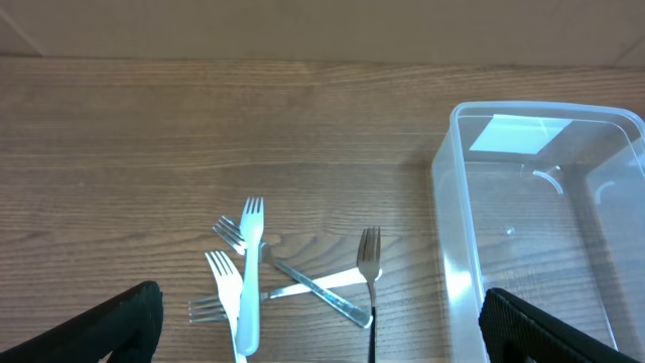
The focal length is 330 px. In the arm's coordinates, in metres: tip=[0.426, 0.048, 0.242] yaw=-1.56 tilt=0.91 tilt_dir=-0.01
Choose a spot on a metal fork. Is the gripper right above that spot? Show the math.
Metal fork: pixel (368, 258)
Where the gripper would land: (315, 327)
Error right in the image ≈ 0.056 m
Error up in the image ≈ 0.069 m
Image right, in the arm's axes = (cos(yaw), sin(yaw)) = (cos(-1.56), sin(-1.56)) = (0.011, -1.000)
Image up, in the arm's axes = (-sin(yaw), cos(yaw)) = (1.000, 0.011)
Move = error right * image right + error up * image up = 0.056 * (0.011, -1.000) + 0.069 * (1.000, 0.011) = (0.070, -0.055) m
New position = tip + move = (0.426, 0.048) + (0.070, -0.055) = (0.496, -0.007) m
Length of the move = sqrt(0.070^2 + (-0.055)^2) = 0.089 m
Lined up (within 0.02 m)? 0.089 >= 0.02, so no
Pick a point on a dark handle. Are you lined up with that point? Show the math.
Dark handle: pixel (373, 329)
Where the gripper would land: (315, 327)
Error right in the image ≈ 0.057 m
Error up in the image ≈ -0.001 m
Image right, in the arm's axes = (cos(yaw), sin(yaw)) = (cos(-1.56), sin(-1.56)) = (0.011, -1.000)
Image up, in the arm's axes = (-sin(yaw), cos(yaw)) = (1.000, 0.011)
Move = error right * image right + error up * image up = 0.057 * (0.011, -1.000) + (-0.001) * (1.000, 0.011) = (0.000, -0.057) m
New position = tip + move = (0.426, 0.048) + (0.000, -0.057) = (0.426, -0.009) m
Length of the move = sqrt(0.000^2 + (-0.057)^2) = 0.057 m
Lined up (within 0.02 m)? 0.057 >= 0.02, so no
